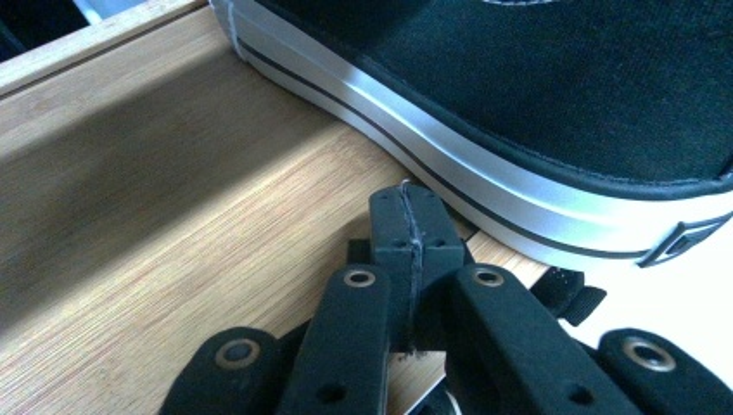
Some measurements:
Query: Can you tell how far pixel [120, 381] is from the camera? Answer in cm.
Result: 9.8 centimeters
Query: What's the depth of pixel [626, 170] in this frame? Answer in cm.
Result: 8.8 centimeters
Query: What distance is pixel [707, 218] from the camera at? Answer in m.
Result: 0.092 meters
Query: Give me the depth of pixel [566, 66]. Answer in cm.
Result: 8.8 centimeters
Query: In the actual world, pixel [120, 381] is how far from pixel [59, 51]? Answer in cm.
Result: 16.7 centimeters
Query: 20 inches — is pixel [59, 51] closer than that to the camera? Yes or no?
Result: yes
